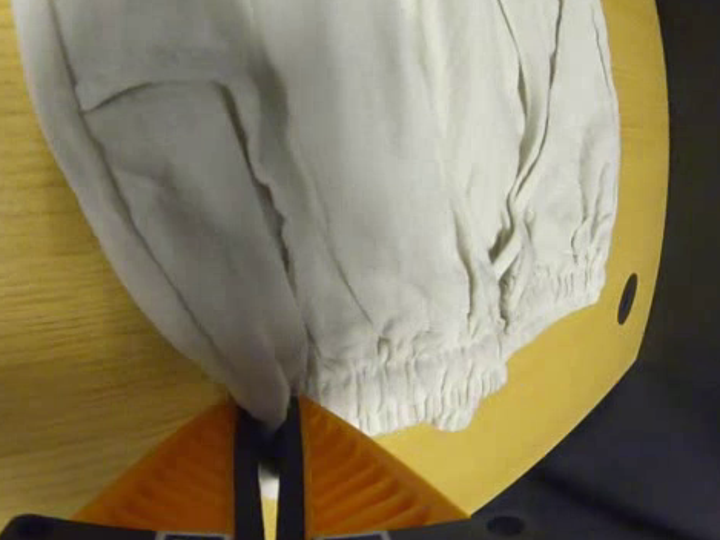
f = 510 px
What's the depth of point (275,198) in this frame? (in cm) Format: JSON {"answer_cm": 12.6}
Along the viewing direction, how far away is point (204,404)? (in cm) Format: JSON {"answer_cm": 13.4}
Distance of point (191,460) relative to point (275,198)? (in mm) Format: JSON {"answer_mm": 78}
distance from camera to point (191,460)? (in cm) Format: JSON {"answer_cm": 10.0}
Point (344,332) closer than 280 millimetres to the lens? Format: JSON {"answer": true}
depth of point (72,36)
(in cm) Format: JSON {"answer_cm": 8.3}
